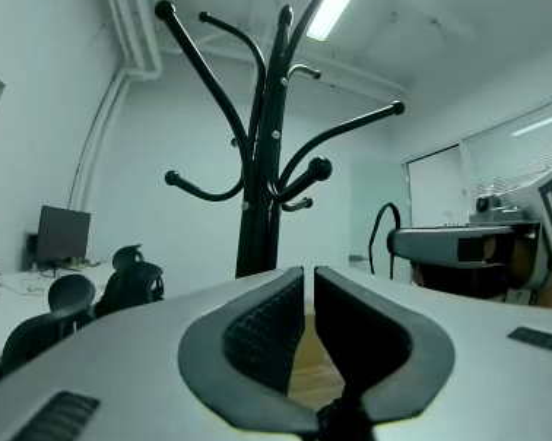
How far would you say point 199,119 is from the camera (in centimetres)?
233.9

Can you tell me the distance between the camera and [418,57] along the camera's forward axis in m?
2.094

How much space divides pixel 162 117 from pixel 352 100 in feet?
8.903

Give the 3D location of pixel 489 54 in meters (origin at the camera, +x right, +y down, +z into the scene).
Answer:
(2.479, -1.768, 1.336)

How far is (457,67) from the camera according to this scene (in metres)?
1.792

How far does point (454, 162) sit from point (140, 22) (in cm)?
378.4

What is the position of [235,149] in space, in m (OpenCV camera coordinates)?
(-0.480, -0.800, 2.454)

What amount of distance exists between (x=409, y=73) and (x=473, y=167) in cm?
178.9

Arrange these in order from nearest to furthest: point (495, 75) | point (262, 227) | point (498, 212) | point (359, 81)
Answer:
point (498, 212) < point (262, 227) < point (495, 75) < point (359, 81)

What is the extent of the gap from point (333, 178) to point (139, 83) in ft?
8.995

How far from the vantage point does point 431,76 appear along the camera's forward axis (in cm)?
221.1

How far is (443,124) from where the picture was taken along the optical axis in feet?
7.179

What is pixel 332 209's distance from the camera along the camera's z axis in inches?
109.54

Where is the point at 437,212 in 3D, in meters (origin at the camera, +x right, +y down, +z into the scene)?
(2.111, -0.005, 2.488)

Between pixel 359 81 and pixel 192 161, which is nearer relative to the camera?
pixel 192 161

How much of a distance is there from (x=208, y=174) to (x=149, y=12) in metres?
1.690

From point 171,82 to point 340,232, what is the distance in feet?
9.352

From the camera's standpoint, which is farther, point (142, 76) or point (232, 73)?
point (232, 73)

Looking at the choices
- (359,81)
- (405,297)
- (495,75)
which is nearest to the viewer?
(405,297)

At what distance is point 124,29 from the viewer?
1.373m

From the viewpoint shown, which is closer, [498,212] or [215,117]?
[498,212]

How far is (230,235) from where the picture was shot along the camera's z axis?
8.009 feet

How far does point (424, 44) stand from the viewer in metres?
1.843
